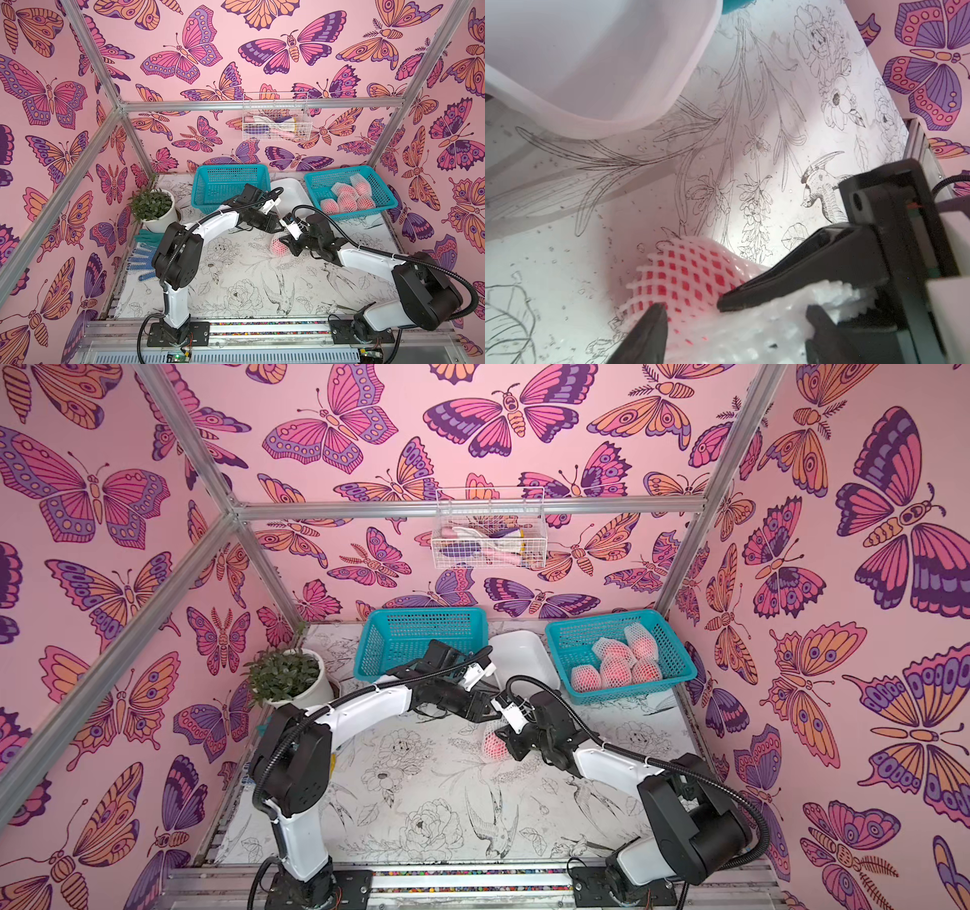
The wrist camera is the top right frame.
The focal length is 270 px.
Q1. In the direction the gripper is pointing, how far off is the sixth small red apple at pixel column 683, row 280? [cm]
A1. 4.9cm

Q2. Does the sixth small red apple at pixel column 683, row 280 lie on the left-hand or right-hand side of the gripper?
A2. left

